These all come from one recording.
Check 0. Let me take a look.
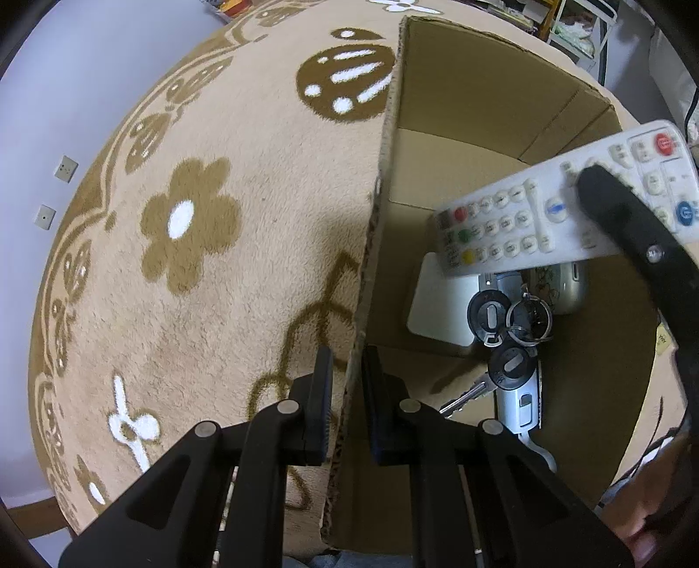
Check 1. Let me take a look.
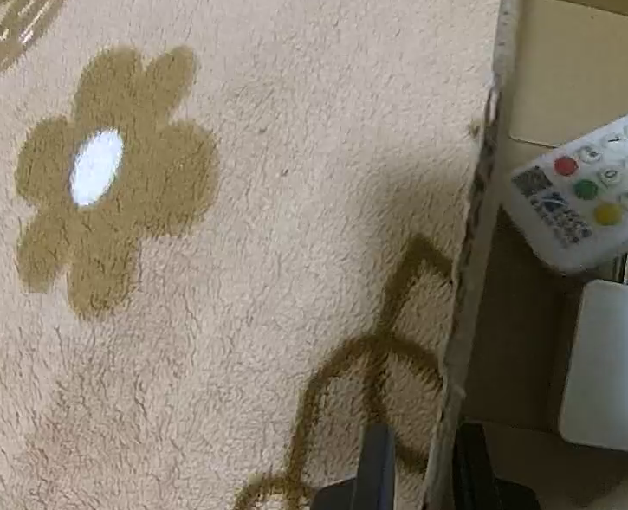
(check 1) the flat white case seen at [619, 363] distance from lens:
13.4 centimetres
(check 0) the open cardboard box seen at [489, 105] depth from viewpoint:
13.1 centimetres
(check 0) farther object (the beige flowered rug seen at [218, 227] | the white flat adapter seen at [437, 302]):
the beige flowered rug
